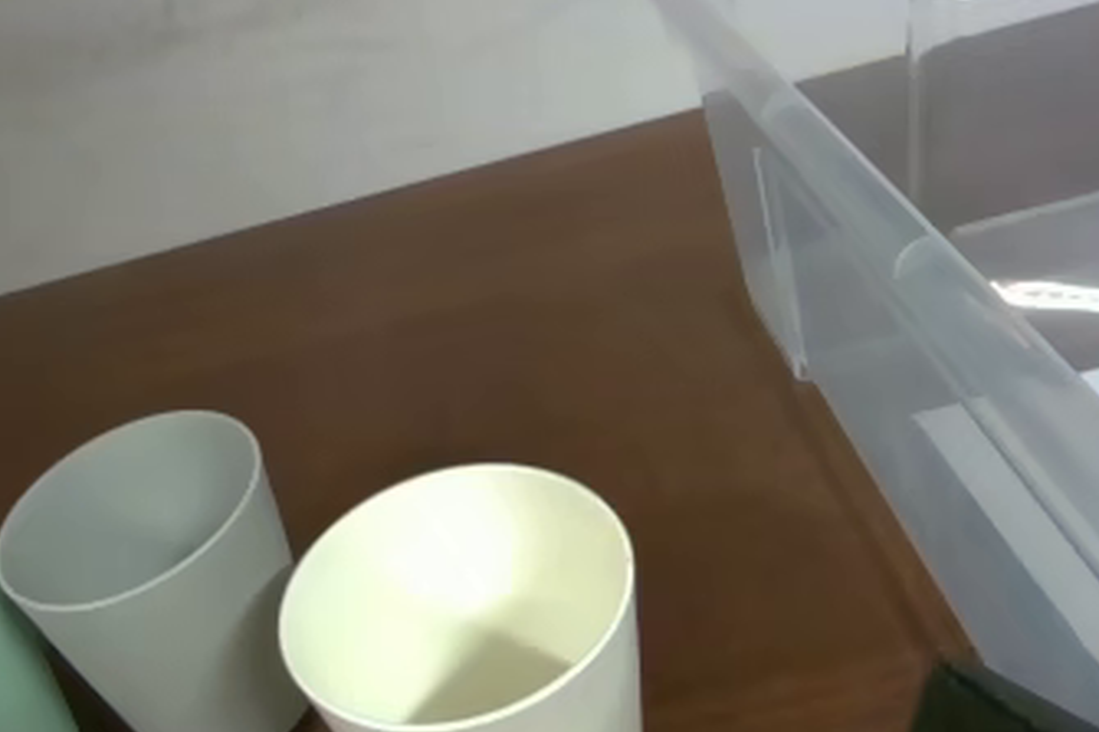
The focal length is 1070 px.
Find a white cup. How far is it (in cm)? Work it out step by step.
Location: (139, 536)
Edges: (72, 452), (303, 704)
Apparent size = √((303 - 72)² + (704 - 452)²) = 342 px
Physical size ≈ 10.1 cm
Depth = focal length · physical size / apparent size = 1070 · 10.1 / 342 = 31.6 cm
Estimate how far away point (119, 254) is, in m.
0.66
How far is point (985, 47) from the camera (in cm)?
40.2
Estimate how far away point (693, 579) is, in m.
0.32
